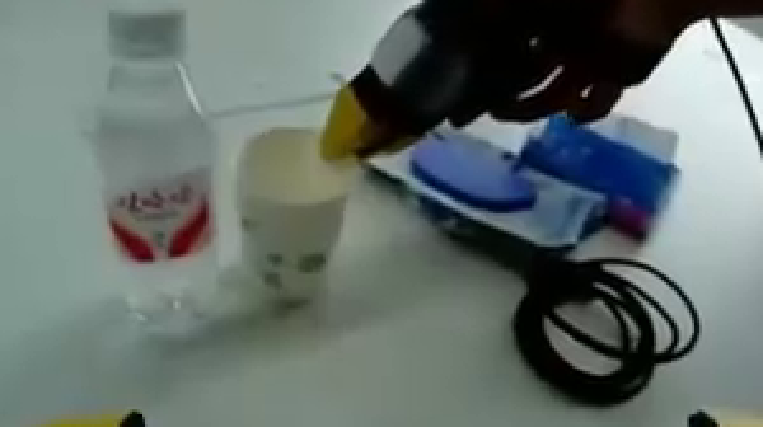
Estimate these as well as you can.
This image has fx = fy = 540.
Operator: If the robot exchanged the positions of the bottle near (153, 135) and the paper cup, would the bottle near (153, 135) appear on the left or right of the paper cup?
Robot: Right.
Operator: If the bottle near (153, 135) slid into the paper cup, which way would the paper cup get knocked from the camera's view, left or right?
Robot: Right.
